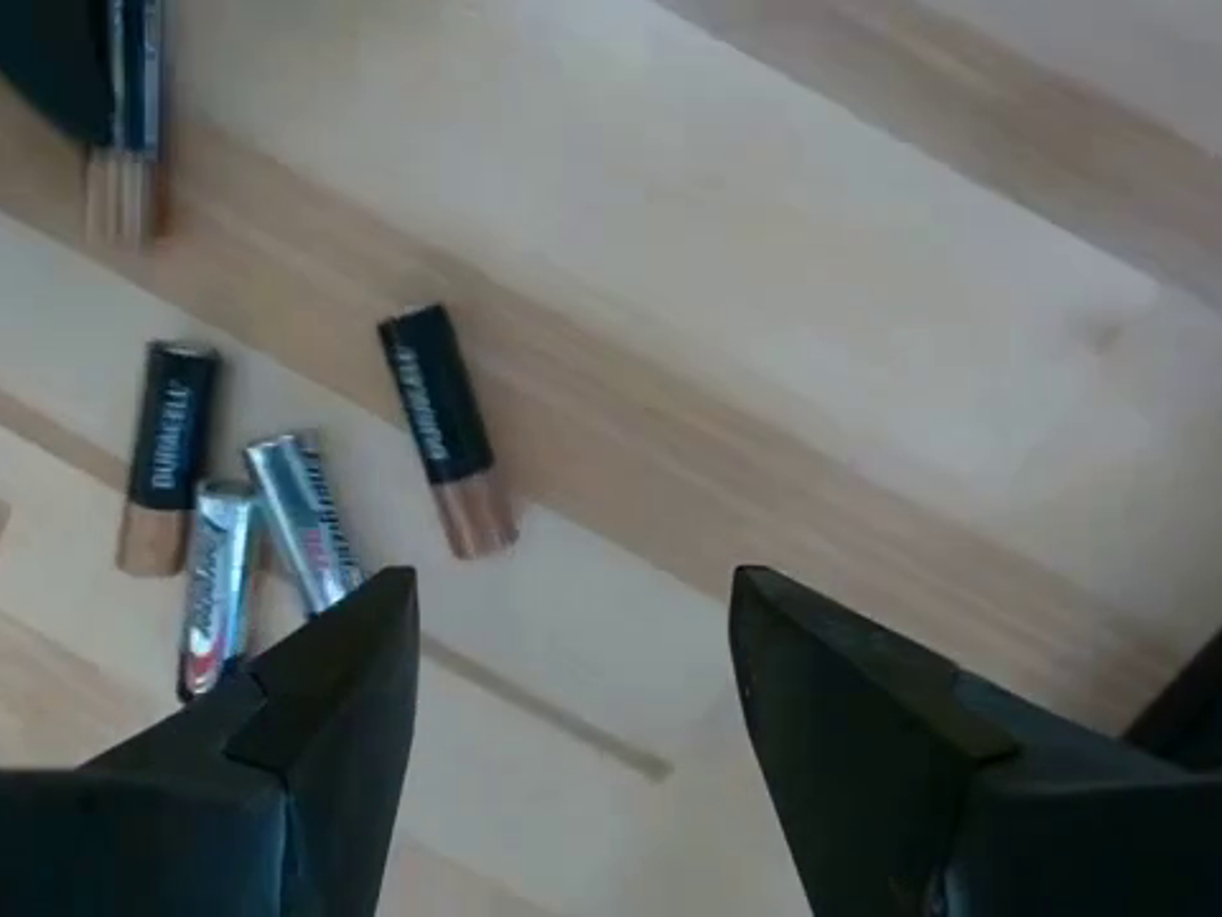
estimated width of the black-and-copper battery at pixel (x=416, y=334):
1.4 centimeters
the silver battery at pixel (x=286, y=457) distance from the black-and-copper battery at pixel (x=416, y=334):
3.6 centimeters
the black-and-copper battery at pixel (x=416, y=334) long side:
4.8 centimeters
